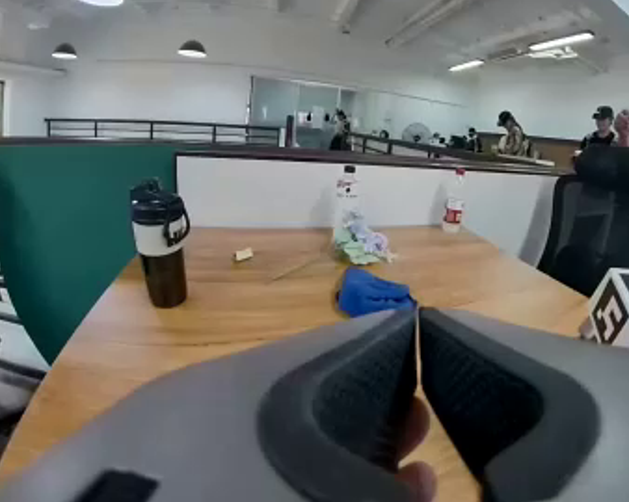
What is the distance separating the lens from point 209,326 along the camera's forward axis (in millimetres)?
488

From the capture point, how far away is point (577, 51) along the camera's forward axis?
2.15m

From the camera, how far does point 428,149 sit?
2.65 metres

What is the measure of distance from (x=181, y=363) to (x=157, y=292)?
0.478 feet

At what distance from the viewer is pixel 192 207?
842 millimetres

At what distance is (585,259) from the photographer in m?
0.75

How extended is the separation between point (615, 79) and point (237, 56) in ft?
22.00

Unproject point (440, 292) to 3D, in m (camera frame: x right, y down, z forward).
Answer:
(0.256, 0.098, 0.561)

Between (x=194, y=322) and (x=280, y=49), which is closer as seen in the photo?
(x=194, y=322)

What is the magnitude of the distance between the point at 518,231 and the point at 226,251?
3.688 ft

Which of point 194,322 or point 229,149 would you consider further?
point 229,149

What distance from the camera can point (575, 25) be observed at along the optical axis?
6.157ft

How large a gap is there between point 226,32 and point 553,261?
610.9 centimetres

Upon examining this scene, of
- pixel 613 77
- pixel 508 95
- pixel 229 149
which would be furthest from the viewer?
pixel 508 95

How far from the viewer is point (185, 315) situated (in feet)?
1.67

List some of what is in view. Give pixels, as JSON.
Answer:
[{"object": "green partition", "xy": [64, 220]}]

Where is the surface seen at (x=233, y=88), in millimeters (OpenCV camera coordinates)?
(-1785, -3078, 5123)

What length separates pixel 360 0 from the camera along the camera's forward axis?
11.362ft
